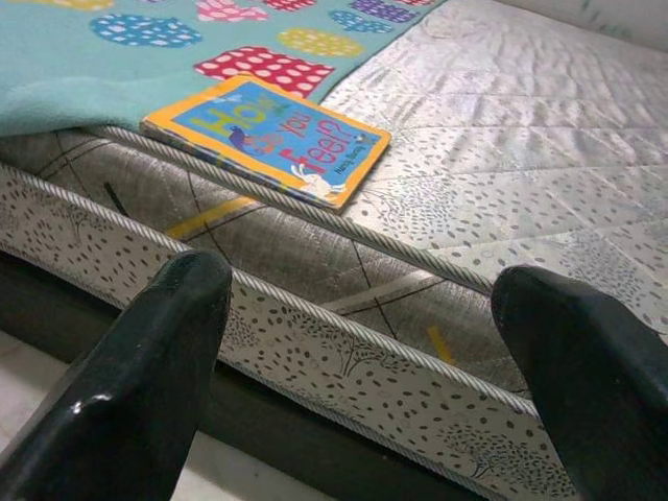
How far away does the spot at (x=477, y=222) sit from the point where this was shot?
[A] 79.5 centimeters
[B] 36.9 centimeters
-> B
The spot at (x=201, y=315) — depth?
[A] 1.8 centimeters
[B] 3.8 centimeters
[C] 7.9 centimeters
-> C
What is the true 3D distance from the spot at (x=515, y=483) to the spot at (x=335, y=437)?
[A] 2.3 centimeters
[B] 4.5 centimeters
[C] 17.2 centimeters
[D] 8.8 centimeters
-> C
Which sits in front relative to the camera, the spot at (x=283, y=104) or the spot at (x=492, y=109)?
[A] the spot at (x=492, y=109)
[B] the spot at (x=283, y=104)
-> B
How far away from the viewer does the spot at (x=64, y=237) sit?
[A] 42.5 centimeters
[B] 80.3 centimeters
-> A
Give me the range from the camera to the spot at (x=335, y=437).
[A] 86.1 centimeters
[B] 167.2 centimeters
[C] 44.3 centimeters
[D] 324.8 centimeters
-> C
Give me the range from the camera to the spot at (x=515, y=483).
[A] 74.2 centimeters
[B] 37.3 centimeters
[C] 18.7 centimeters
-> B
